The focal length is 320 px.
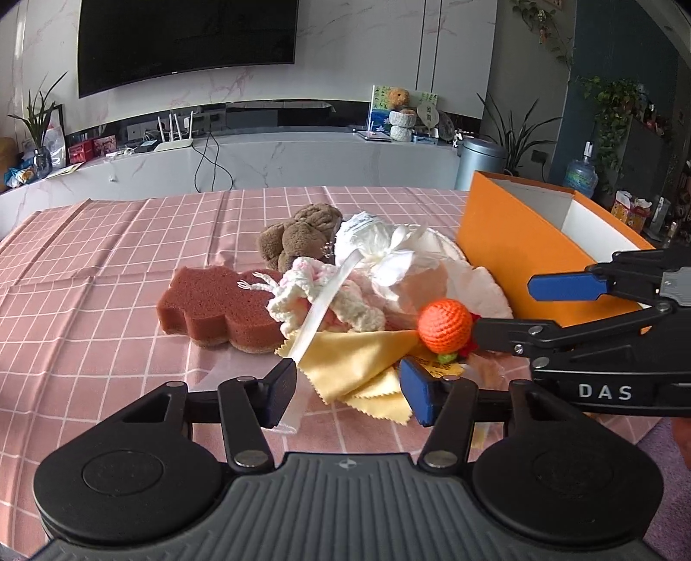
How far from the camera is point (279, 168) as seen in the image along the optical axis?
4.779ft

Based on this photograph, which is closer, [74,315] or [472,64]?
[74,315]

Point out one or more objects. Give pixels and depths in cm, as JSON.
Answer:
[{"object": "orange crochet ball", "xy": [446, 325], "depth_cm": 21.9}, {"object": "yellow cloth", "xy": [359, 367], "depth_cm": 21.1}, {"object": "brown plush toy", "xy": [302, 235], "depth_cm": 30.8}, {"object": "pink checked tablecloth", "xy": [108, 268], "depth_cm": 33.7}, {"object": "red-brown sponge", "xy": [212, 307], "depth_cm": 24.6}]

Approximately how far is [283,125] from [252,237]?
142.5 cm

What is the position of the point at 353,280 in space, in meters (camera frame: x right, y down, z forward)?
(0.004, -0.006, 0.235)

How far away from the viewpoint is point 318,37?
1.281 meters

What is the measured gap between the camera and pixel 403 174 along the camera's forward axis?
1.603m

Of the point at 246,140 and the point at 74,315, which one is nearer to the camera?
the point at 74,315

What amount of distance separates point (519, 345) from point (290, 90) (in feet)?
5.663

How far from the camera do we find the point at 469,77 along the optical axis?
1533 millimetres

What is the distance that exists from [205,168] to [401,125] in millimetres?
1021

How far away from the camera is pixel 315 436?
0.673ft

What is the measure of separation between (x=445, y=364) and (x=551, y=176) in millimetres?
2562

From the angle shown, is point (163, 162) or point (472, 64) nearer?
point (163, 162)

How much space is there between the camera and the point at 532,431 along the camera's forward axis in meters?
0.062

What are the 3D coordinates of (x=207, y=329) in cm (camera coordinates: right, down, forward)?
(-11.3, 3.3, 24.2)

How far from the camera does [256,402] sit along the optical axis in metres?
0.095

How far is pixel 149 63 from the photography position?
1071 mm
